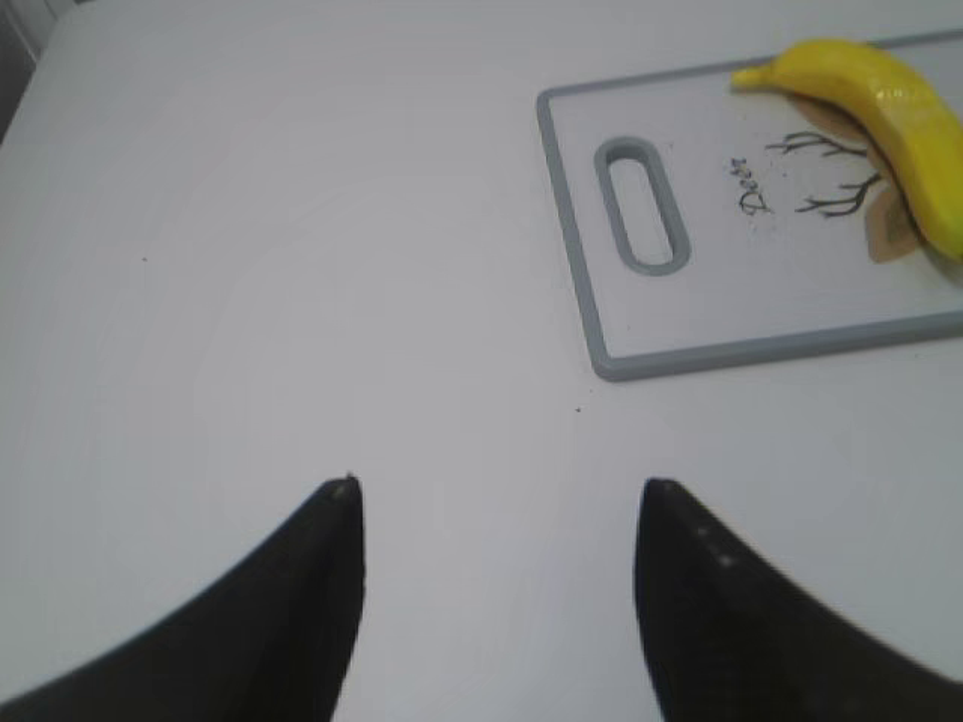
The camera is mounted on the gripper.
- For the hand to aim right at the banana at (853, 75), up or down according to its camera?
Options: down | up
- up
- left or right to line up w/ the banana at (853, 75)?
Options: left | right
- right
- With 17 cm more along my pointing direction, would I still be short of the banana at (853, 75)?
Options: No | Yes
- Yes
